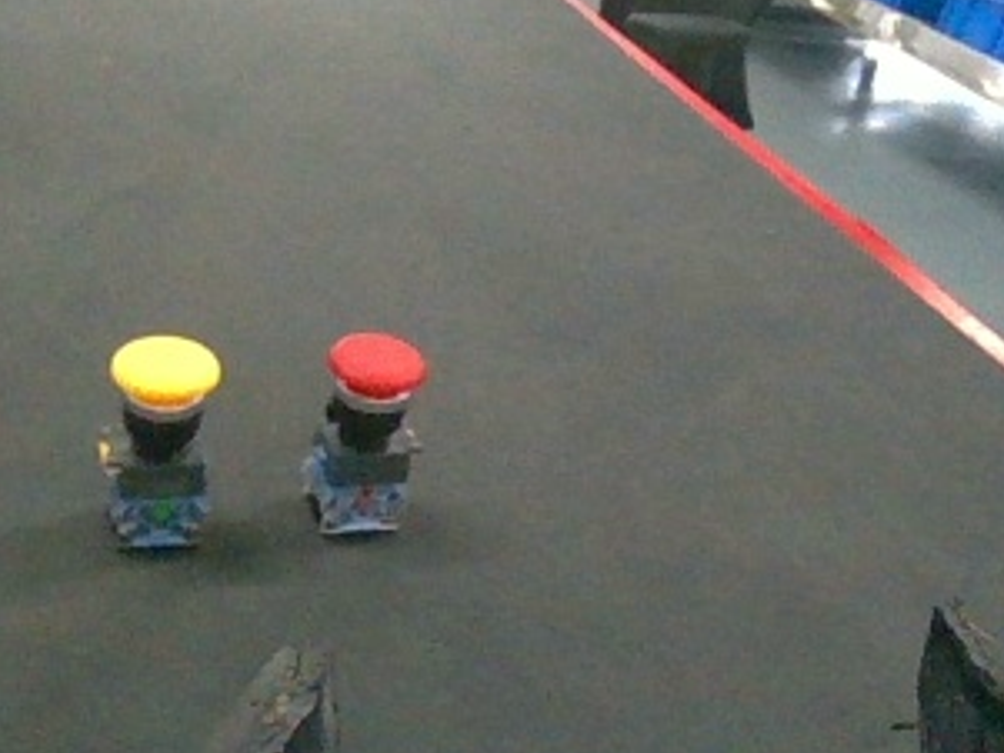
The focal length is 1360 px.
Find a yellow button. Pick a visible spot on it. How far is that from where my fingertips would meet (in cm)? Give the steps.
Where the fingertips would meet: pixel (621, 695), depth ≈ 10.0 cm
Yellow button: pixel (165, 374), depth ≈ 48.3 cm
Ahead = object depth − fingertip depth = 48.3 − 10.0 = 38.3 cm
Right of the fingertips ≈ -12.9 cm
Down from the fingertips ≈ -2.8 cm
Straight-line distance = √(ahead² + right² + down²) = √(38.3² + (-12.9)² + (-2.8)²) = 40.5 cm
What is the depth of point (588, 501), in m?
0.604
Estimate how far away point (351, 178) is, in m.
0.889
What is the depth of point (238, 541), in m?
0.529
